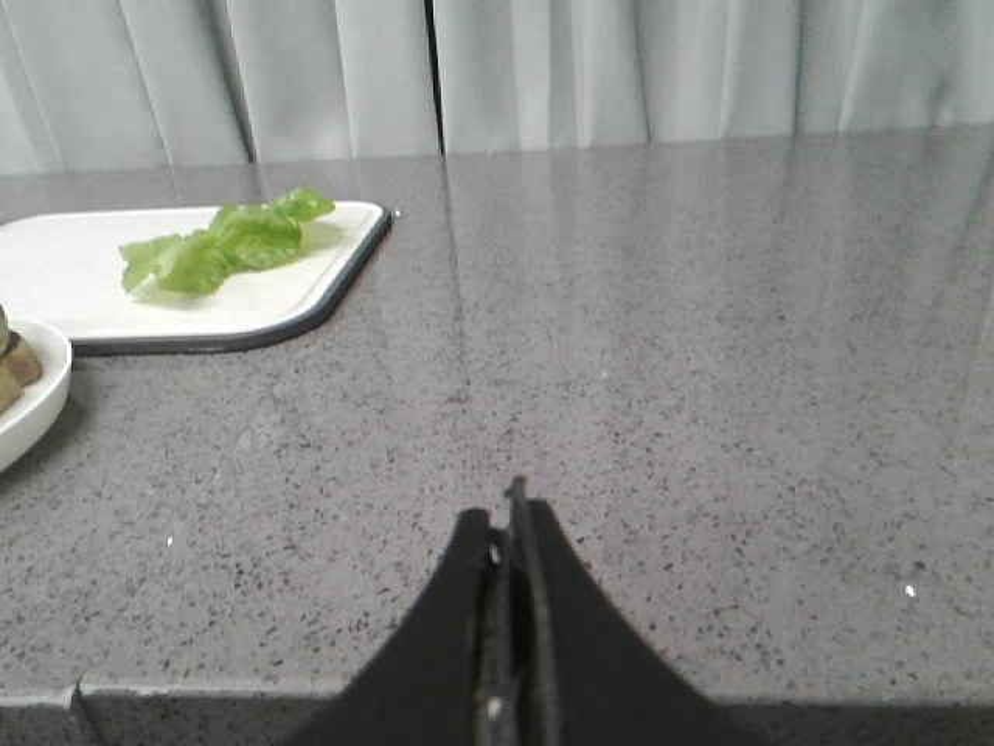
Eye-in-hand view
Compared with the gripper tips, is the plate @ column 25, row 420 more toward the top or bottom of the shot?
The plate @ column 25, row 420 is nearer the top of the shot than the gripper tips.
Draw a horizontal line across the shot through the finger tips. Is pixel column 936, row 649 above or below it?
In the shot, pixel column 936, row 649 is below the finger tips.
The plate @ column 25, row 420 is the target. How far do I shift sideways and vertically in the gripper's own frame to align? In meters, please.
To center the plate @ column 25, row 420 on the tool axis, the gripper moves 0.180 m to the left and 0.054 m down.
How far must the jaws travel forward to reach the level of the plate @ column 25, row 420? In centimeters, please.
About 16.4 cm along the axis.
